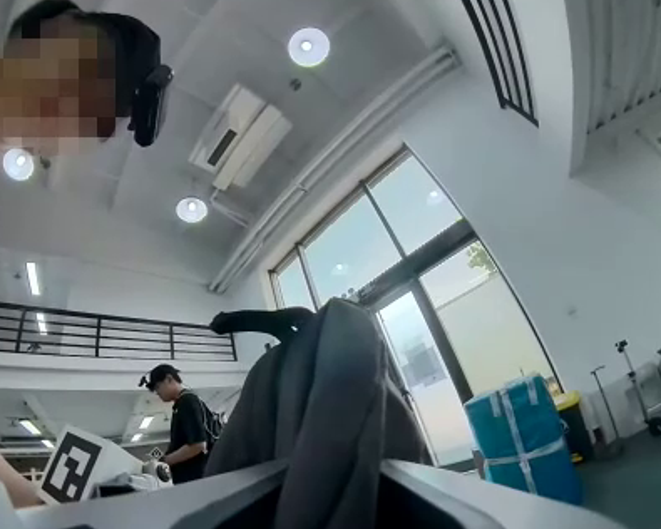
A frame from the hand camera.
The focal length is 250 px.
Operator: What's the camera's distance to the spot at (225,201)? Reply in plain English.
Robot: The z-distance from the camera to the spot at (225,201) is 15.0 feet.
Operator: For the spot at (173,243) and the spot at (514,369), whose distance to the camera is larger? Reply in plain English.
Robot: Seen from the camera, of the spot at (173,243) and the spot at (514,369) the further one is the spot at (173,243).
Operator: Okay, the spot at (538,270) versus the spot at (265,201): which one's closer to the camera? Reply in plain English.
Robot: When the spot at (538,270) and the spot at (265,201) are compared by distance to the camera, the closer is the spot at (538,270).
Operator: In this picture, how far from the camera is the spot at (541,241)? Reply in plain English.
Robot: The camera is separated from the spot at (541,241) by 6.6 feet.
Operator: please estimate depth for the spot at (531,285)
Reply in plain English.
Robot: The depth of the spot at (531,285) is 6.5 feet.
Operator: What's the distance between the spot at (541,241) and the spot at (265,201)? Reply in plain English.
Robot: The Euclidean distance from the spot at (541,241) to the spot at (265,201) measures 14.9 feet.
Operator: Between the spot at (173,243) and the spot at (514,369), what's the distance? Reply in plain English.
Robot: Measured in 3D, the distance from the spot at (173,243) to the spot at (514,369) is 19.7 feet.
